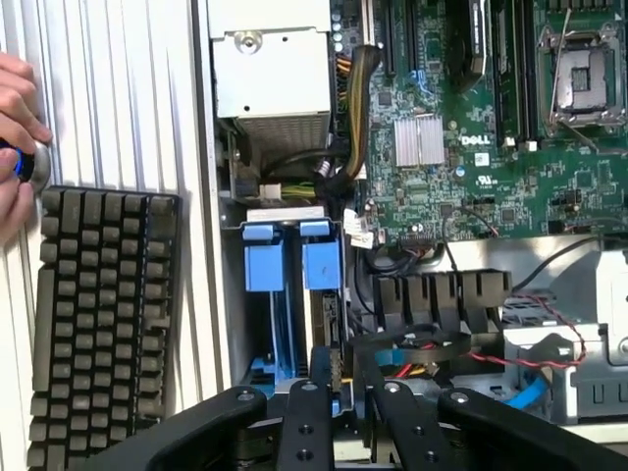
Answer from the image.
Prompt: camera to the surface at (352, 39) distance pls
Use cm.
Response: 35.3 cm

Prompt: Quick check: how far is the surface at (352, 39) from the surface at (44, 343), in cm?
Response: 40.0 cm

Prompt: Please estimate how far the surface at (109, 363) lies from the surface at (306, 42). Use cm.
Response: 32.1 cm

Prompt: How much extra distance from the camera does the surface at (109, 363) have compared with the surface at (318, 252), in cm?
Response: 12.8 cm

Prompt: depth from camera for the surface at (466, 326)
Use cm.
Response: 28.4 cm

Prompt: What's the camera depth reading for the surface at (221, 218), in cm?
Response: 21.4 cm

